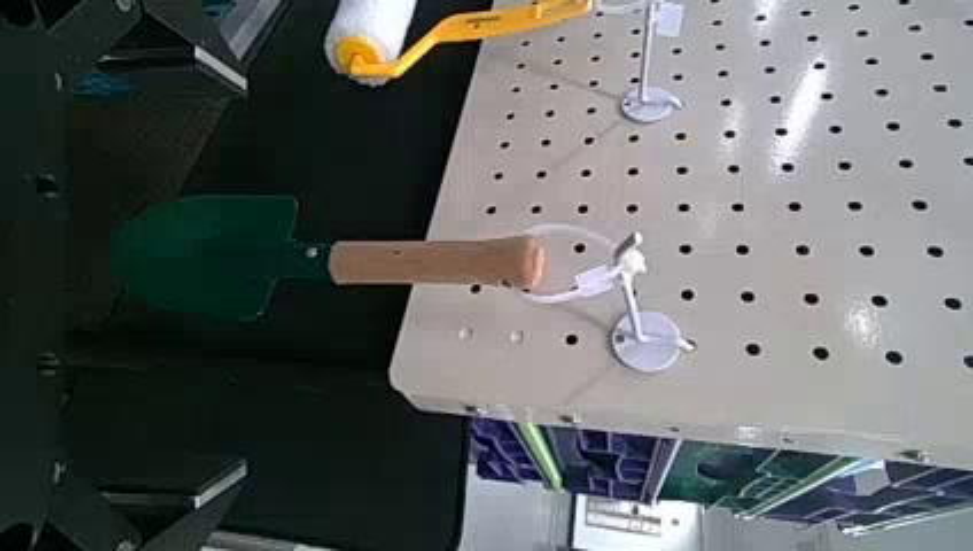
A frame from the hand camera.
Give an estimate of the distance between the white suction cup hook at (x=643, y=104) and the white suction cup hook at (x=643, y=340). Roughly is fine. around 175 mm
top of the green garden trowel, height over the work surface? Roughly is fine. around 96 mm
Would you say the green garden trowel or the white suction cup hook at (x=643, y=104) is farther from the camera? the white suction cup hook
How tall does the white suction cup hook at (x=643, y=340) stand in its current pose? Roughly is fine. around 89 mm
